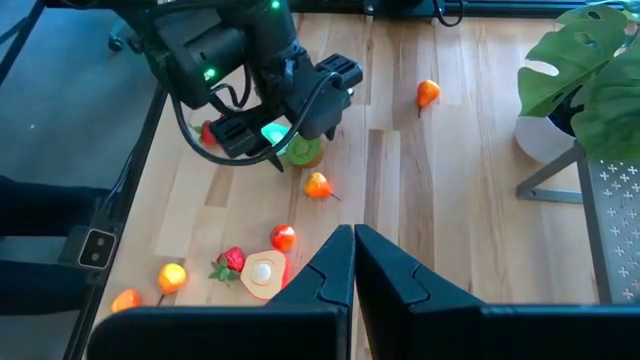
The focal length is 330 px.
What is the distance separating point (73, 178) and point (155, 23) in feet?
4.904

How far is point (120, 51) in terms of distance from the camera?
1.618 metres

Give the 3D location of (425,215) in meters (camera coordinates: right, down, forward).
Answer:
(0.125, 0.045, 0.408)

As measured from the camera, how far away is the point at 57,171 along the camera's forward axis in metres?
1.392

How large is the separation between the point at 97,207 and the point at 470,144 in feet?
1.612

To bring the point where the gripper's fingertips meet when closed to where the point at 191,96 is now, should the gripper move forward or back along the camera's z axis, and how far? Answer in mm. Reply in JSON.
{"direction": "forward", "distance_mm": 163}

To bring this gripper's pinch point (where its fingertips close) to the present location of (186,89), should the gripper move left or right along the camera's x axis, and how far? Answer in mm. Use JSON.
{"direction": "left", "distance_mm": 126}

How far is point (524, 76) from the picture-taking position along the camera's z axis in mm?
302

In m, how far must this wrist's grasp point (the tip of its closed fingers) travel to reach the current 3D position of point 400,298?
0.049

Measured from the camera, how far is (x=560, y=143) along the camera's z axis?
36.4cm

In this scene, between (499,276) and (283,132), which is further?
(283,132)

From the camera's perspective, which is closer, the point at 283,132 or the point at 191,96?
the point at 191,96

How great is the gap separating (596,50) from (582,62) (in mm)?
12

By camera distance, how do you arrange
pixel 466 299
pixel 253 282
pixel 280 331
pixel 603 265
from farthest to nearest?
1. pixel 253 282
2. pixel 603 265
3. pixel 466 299
4. pixel 280 331

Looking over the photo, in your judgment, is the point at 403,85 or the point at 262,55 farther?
the point at 403,85

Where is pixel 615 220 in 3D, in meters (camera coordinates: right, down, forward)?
(0.233, 0.033, 0.258)

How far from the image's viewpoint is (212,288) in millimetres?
388

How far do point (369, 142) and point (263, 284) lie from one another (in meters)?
0.231

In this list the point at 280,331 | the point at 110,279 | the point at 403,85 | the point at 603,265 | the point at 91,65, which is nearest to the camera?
the point at 280,331

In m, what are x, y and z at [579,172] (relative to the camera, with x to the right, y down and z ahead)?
(0.228, -0.007, 0.288)

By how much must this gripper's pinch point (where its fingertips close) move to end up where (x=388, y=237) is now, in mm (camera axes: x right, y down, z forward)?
(67, 53, 291)

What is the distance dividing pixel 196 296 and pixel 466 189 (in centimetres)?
36.2

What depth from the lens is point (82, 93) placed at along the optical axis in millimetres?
1539

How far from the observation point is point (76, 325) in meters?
0.378

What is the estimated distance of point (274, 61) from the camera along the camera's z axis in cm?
30.4

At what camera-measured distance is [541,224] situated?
0.396 metres

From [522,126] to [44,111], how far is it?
194.9 cm
